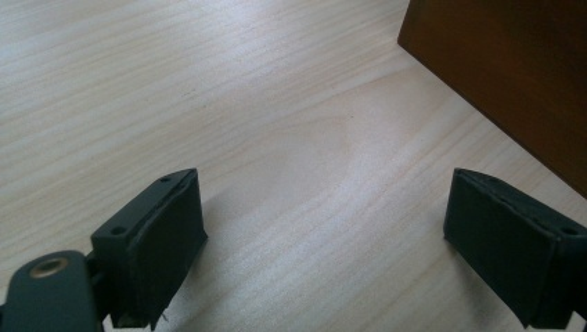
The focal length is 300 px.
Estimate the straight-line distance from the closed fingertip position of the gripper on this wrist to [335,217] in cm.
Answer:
1.5

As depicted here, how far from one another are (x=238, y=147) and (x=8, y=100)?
108 millimetres

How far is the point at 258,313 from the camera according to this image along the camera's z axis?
0.335 ft

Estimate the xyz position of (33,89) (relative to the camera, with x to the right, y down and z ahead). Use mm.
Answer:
(-121, -36, 139)

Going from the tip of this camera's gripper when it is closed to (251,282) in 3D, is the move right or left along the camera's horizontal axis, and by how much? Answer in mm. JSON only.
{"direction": "left", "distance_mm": 25}

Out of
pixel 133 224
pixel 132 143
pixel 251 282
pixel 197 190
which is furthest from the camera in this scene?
pixel 132 143

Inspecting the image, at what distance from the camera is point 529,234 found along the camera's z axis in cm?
6.9

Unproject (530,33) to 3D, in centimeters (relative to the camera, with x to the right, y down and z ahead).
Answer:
(8.8, -4.9, 11.1)

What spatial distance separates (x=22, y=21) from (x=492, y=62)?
23.5 cm

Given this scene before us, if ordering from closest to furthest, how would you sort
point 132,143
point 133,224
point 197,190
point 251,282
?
point 133,224
point 197,190
point 251,282
point 132,143

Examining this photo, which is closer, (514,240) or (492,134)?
(514,240)

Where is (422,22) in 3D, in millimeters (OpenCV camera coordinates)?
(62, -69, 143)

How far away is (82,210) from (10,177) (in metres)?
0.03

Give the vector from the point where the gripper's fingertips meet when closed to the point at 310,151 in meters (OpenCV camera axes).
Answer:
(-0.002, -0.014, 0.017)

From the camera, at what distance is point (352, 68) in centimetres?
15.2

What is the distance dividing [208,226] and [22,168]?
3.14 inches

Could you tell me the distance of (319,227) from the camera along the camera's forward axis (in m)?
0.12

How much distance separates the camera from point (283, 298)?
10.4 centimetres

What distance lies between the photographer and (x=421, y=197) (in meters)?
0.12

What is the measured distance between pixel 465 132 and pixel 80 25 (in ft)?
0.66

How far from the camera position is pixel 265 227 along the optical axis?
0.378 feet

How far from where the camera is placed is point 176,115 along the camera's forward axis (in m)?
0.14

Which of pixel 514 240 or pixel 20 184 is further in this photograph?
pixel 20 184

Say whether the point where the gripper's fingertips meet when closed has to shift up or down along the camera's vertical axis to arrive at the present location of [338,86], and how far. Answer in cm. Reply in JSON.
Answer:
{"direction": "up", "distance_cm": 4.6}

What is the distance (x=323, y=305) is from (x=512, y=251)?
0.196 feet

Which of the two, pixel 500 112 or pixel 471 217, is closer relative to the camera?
pixel 471 217

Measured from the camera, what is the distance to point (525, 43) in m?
0.11
